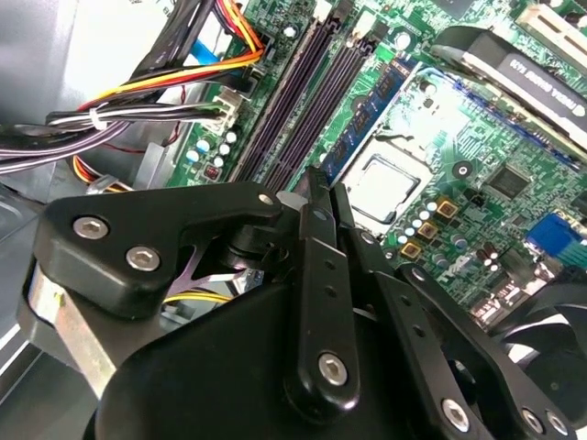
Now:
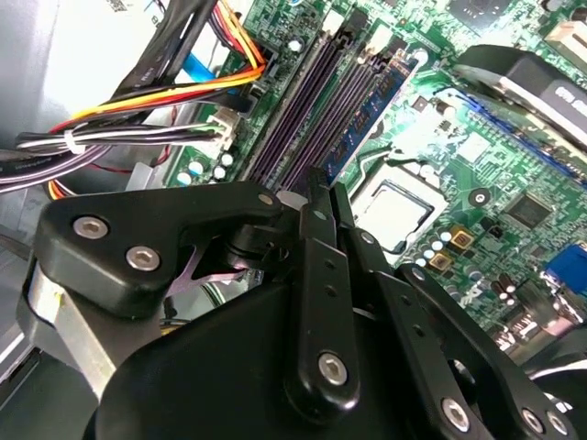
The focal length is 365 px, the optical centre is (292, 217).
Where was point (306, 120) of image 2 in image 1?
[302, 100]
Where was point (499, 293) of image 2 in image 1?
[484, 260]
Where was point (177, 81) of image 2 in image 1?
[186, 64]
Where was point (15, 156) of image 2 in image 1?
[46, 131]
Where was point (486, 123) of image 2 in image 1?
[466, 100]
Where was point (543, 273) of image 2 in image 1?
[524, 241]
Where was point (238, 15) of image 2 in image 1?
[239, 5]
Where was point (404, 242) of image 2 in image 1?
[394, 213]
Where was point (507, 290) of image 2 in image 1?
[491, 256]
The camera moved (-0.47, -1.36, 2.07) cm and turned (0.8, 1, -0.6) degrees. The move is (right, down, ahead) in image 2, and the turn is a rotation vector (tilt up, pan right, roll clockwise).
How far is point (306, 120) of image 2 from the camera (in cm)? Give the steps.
Same point in image 1: (302, 100)
Lens distortion: small
Without the rotation = (302, 100) rotated by (-0.8, -1, 0.6) degrees = (297, 106)
Parallax in y = 106 - 120 = -14 px
Pixels from centre = 106 - 217 = -111 px
Depth = (focal length * move down - pixels from centre * move ahead) / parallax = (365 * (-1.36) - (-111) * 2.07) / (-14) = (-496.4 - (-229.77)) / (-14) = -266.63 / (-14) = 19.0 cm
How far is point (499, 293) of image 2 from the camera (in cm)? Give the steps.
Same point in image 1: (484, 260)
Lens distortion: small
Without the rotation = (484, 260) rotated by (-0.8, -1, 0.6) degrees = (476, 267)
Parallax in y = 267 - 293 = -26 px
Pixels from centre = 267 - 217 = 50 px
Depth = (focal length * move down - pixels from centre * move ahead) / parallax = (365 * (-1.36) - 50 * 2.07) / (-26) = (-496.4 - 103.5) / (-26) = -599.9 / (-26) = 23.1 cm
